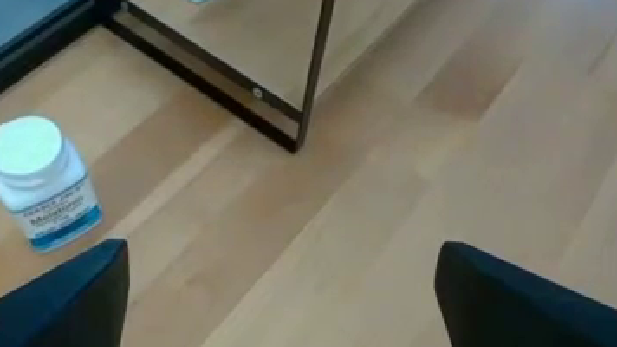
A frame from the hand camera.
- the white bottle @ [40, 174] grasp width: 1.9 inches
